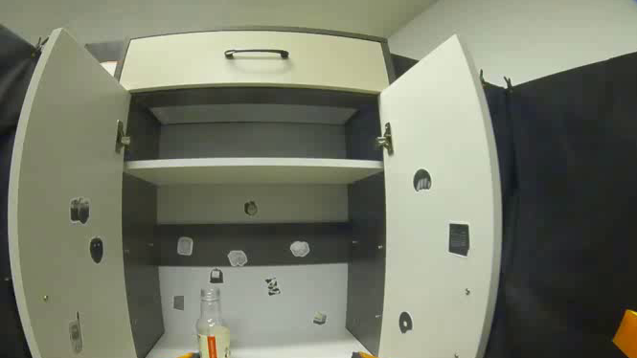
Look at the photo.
How far into the scene is the orange label at 213,340, counting from the camera? Use metres.
=> 0.419 meters
Please give distance of the orange label at 213,340 from the surface at 420,49. Use metres.
=> 2.521 meters
Please report the distance between the lens and the surface at 352,114. Use metres.
=> 0.700 meters
What's the z-distance of the surface at 420,49 from the camera? Use metres.
=> 2.172 meters
